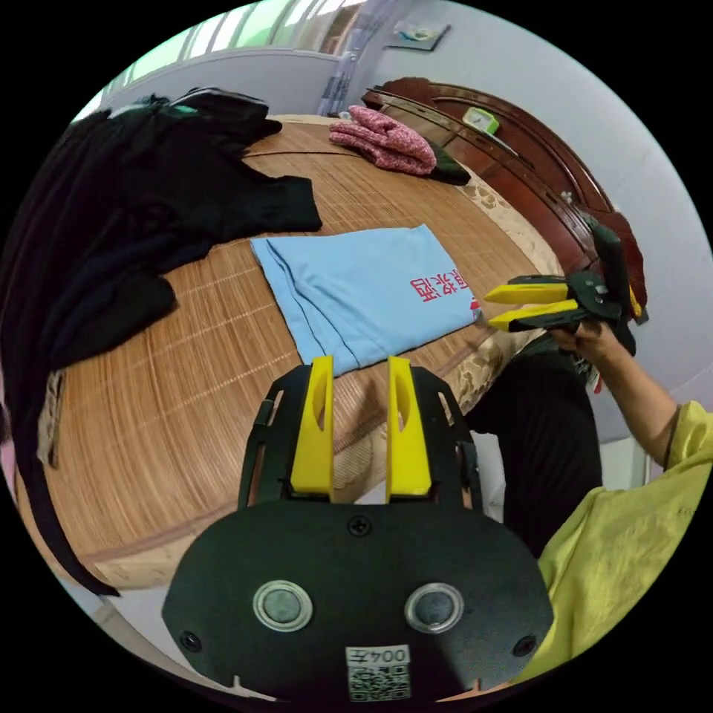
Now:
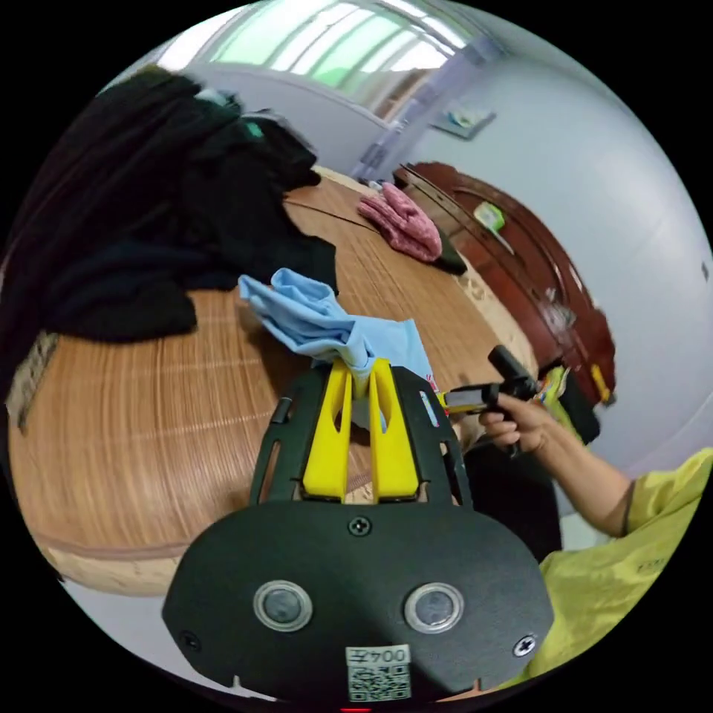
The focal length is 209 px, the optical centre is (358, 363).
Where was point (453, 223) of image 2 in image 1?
[444, 133]
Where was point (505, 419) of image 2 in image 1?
moved
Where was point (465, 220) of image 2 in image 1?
[456, 128]
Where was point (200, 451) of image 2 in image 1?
[201, 421]
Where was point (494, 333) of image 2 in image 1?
[513, 241]
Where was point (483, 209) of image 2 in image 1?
[472, 114]
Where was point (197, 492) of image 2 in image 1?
[206, 462]
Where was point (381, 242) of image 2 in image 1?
[364, 164]
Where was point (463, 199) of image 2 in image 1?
[447, 107]
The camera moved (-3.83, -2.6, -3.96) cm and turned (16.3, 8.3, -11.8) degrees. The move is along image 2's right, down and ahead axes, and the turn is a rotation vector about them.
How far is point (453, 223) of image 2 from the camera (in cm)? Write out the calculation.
Match in image 1: (444, 133)
Lens distortion: too large to triangulate
Depth ≈ 133.2 cm
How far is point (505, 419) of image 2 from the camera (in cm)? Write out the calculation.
Match in image 1: it moved, so can't triangulate
Depth ≈ 27.8 cm
